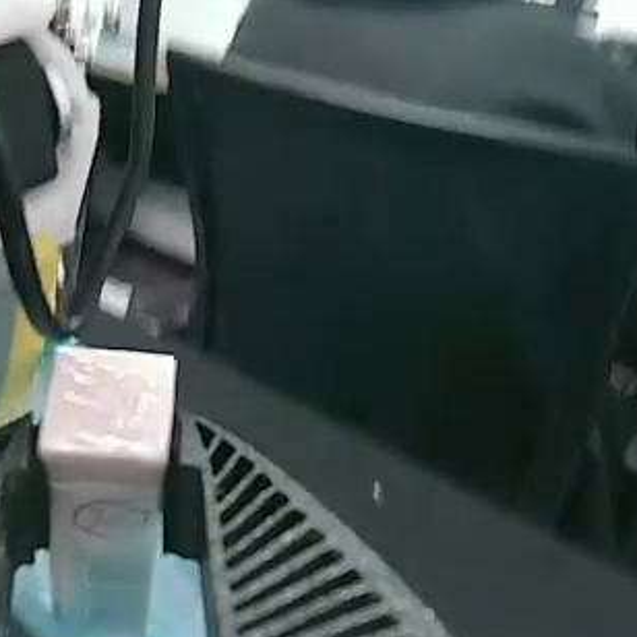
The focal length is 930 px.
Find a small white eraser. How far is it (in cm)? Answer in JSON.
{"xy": [104, 400], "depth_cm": 12.6}
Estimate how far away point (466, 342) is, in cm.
72.3
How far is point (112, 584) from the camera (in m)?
0.142
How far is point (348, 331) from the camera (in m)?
0.783
